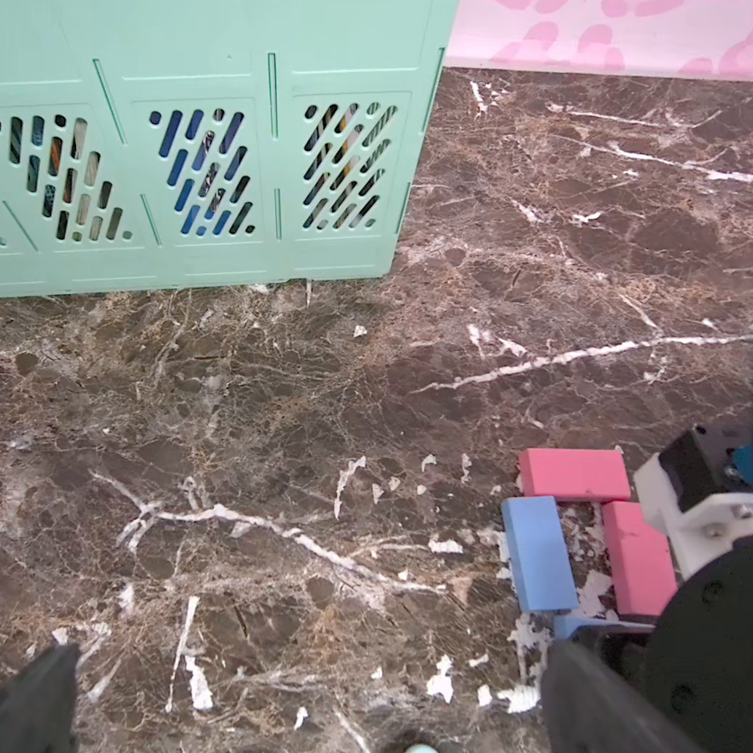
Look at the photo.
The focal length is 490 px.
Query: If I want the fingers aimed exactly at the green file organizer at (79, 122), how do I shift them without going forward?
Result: Shift it 4.7 inches left and 3.6 inches up.
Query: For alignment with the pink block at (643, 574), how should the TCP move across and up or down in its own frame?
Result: The in-plane displacement from the gripper axis to the pink block at (643, 574) amounts to 7.6 inches right and 5.0 inches down.
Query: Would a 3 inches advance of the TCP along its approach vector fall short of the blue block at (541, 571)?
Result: yes
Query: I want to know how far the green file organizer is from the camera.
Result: Roughly 9.9 inches.
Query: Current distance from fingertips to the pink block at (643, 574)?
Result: The fingertips are 10.7 inches from the pink block at (643, 574).
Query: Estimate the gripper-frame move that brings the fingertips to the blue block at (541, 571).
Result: The TCP reaches the blue block at (541, 571) after a tool-frame translation of 5.3 inches right, 4.9 inches down and 5.7 inches forward.
